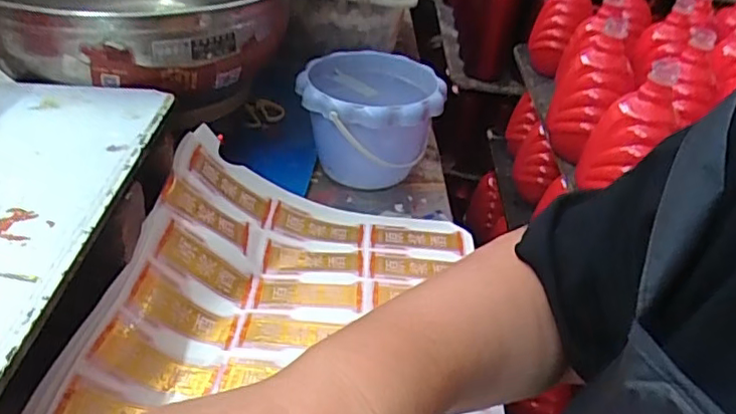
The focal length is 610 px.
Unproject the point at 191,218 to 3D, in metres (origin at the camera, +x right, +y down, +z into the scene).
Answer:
(-0.149, 0.010, 0.512)

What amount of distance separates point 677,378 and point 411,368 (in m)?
0.102

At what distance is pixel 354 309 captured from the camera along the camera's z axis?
52.1cm

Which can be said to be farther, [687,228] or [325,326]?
[325,326]

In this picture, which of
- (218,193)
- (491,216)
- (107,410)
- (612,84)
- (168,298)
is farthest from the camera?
(491,216)

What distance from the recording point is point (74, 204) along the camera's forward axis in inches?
15.69

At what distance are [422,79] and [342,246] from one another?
0.231 meters

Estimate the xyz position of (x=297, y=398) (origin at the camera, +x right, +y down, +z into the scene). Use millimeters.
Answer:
(-28, 75, 237)

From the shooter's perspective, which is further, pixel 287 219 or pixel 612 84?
pixel 612 84

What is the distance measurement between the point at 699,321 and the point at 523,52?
94.5cm

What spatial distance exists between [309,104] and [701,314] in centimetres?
46.5

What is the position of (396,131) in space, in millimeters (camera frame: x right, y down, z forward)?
(29, -76, 608)

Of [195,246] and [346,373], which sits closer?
[346,373]

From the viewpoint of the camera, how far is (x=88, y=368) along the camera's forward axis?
1.356 feet

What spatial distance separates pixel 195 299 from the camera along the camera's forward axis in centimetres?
48.9

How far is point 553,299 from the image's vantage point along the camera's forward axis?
33.4cm

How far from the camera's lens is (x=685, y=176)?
0.845ft

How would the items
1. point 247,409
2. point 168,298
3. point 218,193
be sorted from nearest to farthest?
point 247,409 < point 168,298 < point 218,193

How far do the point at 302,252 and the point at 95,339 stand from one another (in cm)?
20.8

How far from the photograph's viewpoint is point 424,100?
2.015 feet

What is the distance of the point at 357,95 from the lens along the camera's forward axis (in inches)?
27.48

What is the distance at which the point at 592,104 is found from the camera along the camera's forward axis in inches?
27.87

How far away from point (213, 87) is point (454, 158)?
32.85 inches
